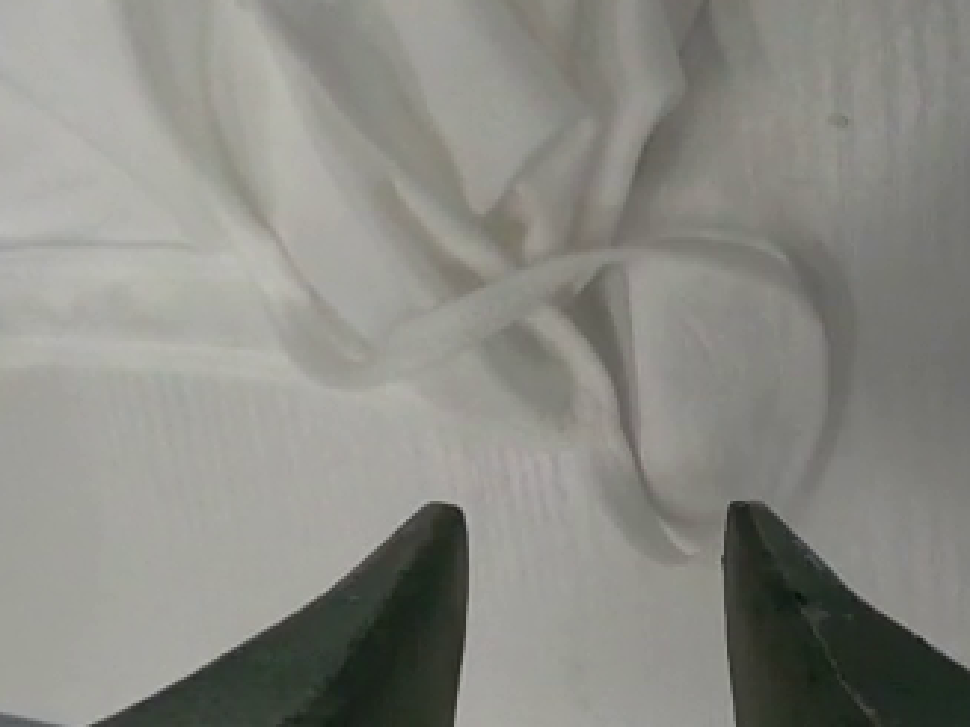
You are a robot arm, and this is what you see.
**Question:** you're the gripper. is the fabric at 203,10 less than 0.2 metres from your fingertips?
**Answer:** Yes

